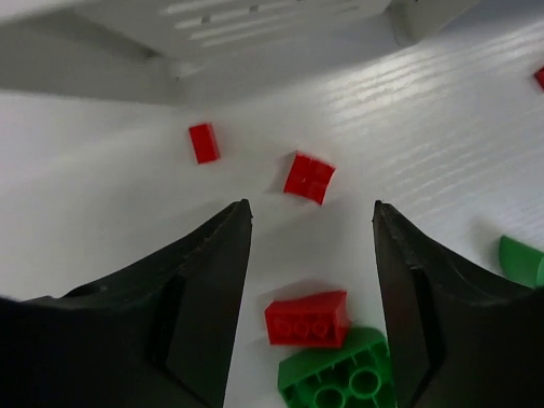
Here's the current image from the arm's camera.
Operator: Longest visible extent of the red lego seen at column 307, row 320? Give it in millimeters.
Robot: ~35 mm
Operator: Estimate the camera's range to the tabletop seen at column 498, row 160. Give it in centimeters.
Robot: ~18.6 cm
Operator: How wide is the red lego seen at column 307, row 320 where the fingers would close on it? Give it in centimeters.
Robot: ~2.0 cm
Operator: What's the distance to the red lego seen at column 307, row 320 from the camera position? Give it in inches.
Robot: ~6.8 in
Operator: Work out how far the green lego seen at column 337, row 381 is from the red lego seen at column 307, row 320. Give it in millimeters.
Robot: ~27 mm
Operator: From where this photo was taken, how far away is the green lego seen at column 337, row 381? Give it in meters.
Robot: ~0.169 m
